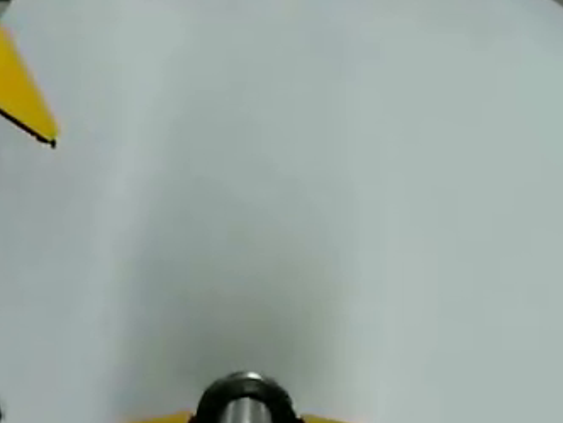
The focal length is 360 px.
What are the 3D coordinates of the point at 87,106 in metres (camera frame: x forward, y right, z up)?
(0.169, -0.102, 0.061)

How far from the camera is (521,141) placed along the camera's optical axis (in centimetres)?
18.7

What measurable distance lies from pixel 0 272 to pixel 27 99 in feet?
0.358

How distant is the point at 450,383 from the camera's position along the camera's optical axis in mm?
140

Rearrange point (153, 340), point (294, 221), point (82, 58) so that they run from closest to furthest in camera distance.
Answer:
point (153, 340) → point (294, 221) → point (82, 58)

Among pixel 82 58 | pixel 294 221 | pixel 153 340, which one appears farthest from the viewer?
pixel 82 58

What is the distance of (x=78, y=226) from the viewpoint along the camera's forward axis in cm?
14.8

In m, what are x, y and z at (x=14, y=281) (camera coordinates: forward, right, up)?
(0.137, -0.128, -0.030)

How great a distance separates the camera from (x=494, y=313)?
15.2 centimetres

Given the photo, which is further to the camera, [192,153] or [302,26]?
[302,26]

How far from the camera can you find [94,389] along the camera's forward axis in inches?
4.94

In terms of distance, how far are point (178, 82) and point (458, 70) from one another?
0.169 metres

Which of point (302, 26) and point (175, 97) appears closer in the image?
point (175, 97)

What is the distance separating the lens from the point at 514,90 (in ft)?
0.658

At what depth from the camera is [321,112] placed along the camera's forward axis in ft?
0.578

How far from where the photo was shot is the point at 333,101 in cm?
17.9

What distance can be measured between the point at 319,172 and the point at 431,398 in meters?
0.116

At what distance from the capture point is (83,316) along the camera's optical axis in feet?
0.444

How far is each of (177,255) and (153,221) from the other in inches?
0.76

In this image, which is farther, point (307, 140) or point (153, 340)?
point (307, 140)

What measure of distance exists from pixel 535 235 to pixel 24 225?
0.896 feet

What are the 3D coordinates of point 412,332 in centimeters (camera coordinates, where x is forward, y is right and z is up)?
(14.6, 6.0, -5.1)

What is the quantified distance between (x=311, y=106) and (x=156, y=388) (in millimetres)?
150
